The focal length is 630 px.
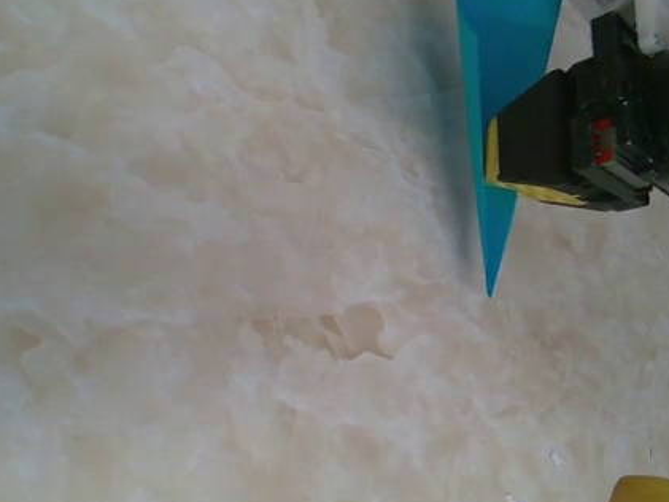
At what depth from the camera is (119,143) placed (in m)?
0.24

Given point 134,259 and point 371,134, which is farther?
point 371,134

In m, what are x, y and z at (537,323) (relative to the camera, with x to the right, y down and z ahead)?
(0.125, 0.045, 0.393)

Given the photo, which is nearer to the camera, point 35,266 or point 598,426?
point 35,266

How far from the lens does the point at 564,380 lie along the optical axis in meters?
0.39

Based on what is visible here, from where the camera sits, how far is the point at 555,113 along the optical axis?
30.5 cm

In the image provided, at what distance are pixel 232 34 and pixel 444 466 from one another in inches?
9.15

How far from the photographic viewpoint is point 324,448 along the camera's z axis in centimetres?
26.2

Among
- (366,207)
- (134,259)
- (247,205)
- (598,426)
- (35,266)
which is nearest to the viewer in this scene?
(35,266)

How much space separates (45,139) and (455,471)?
239 mm

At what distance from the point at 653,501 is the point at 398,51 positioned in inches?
13.22

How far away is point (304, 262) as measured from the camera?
0.938 ft

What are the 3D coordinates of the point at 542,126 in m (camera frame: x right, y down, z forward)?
(0.099, -0.059, 0.308)

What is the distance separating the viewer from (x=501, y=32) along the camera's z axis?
0.37 metres

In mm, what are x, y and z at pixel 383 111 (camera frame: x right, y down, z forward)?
(27, -78, 357)

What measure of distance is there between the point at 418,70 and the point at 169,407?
0.26 meters

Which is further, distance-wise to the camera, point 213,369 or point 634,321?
point 634,321

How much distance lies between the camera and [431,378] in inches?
12.47

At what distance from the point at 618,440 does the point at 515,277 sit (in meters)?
0.13

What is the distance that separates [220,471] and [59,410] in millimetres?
64

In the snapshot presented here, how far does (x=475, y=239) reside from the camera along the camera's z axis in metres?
0.38

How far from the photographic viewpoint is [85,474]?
0.20m

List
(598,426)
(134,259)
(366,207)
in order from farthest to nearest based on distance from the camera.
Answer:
(598,426) → (366,207) → (134,259)
